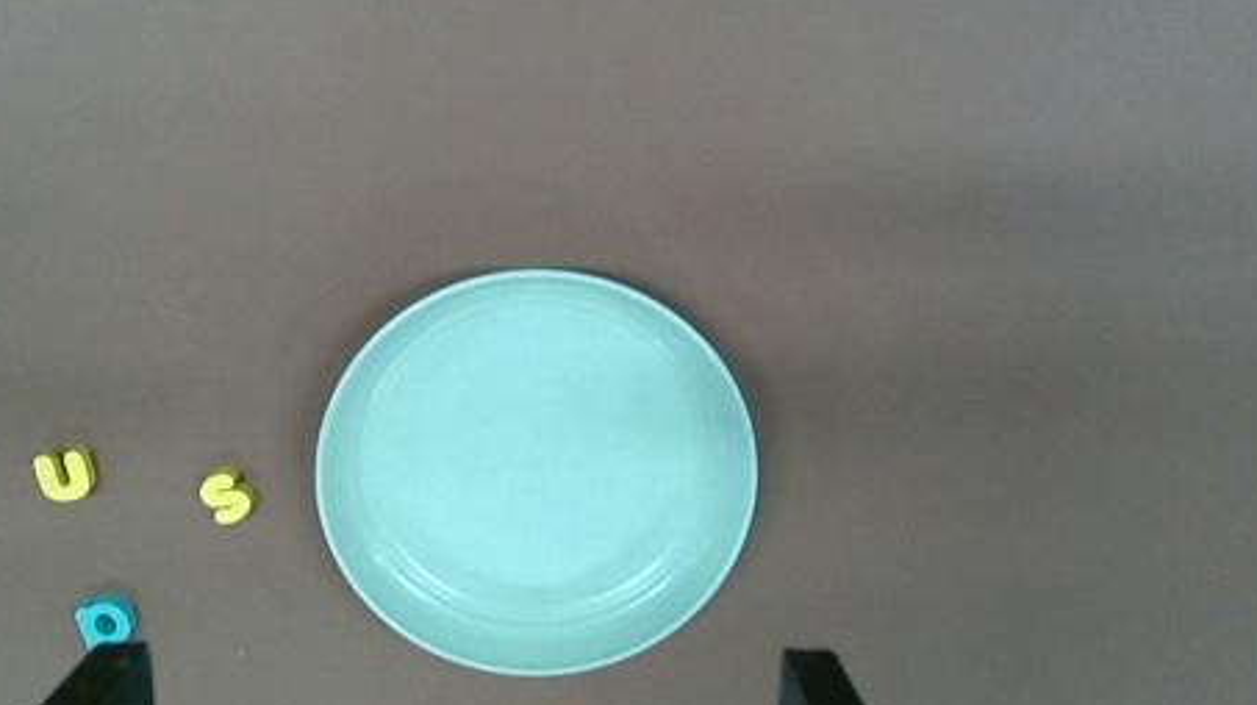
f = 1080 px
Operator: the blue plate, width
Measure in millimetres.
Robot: 195 millimetres
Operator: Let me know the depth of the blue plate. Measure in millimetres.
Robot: 498 millimetres
